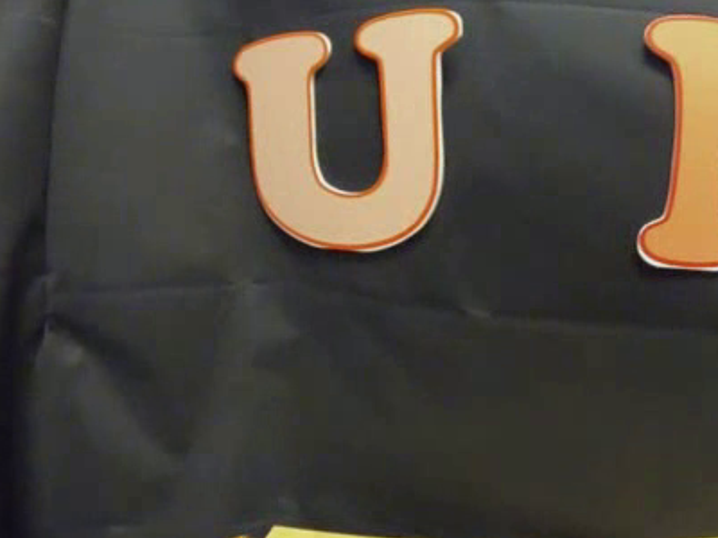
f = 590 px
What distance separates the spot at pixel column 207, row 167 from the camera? 667 millimetres.
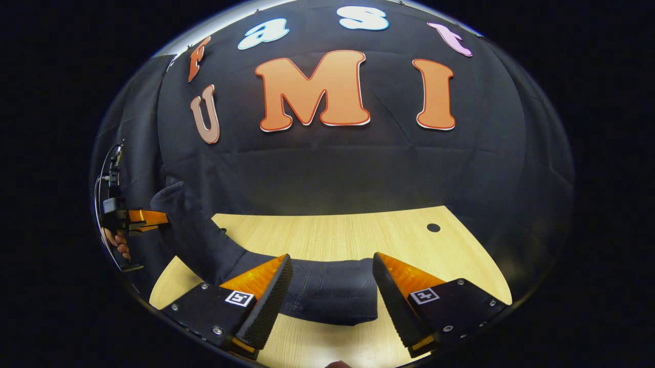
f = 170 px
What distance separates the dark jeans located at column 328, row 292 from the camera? 309 millimetres.
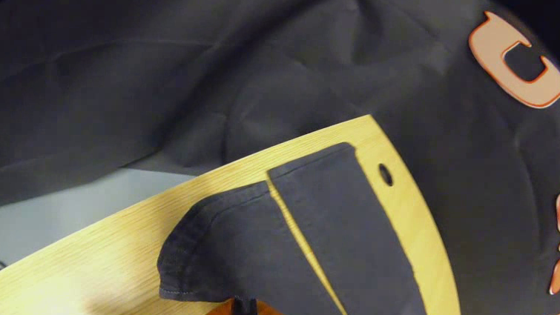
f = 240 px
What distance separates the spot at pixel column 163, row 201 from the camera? 191 millimetres.
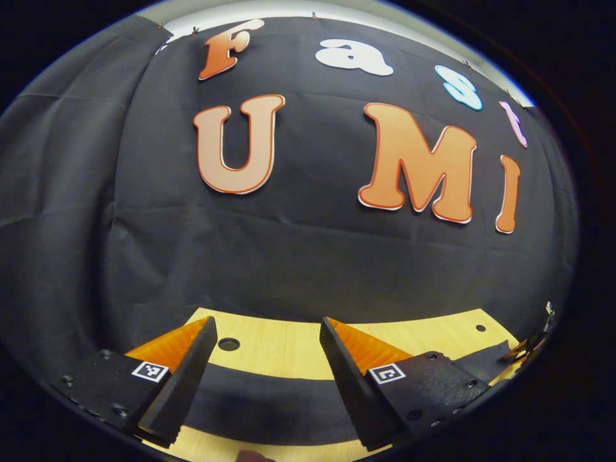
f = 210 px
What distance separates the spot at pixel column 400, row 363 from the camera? 72 millimetres.
